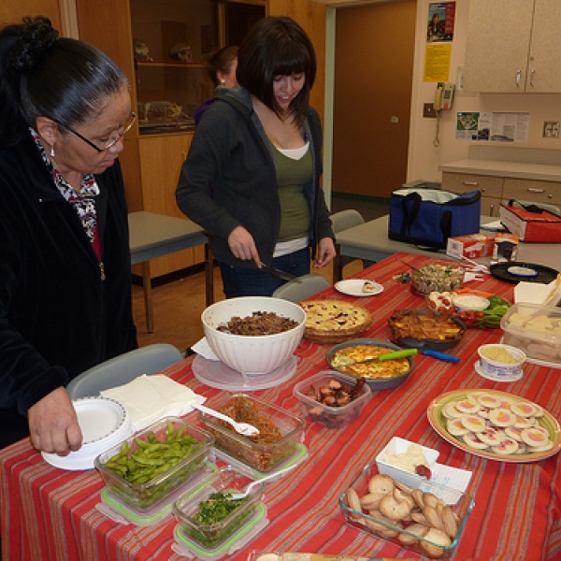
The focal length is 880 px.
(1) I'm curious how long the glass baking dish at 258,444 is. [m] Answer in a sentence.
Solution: My estimate is 0.20m.
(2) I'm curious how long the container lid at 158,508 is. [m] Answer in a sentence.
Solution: My estimate is 0.22m.
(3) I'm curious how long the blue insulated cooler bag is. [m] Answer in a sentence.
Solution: My estimate is 0.33m.
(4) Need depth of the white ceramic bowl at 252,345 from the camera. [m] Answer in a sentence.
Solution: That's 1.93m.
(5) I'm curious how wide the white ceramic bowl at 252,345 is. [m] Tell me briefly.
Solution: Maybe 0.22m.
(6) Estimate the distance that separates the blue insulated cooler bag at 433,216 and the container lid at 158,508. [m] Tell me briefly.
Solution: Estimated: 1.85m.
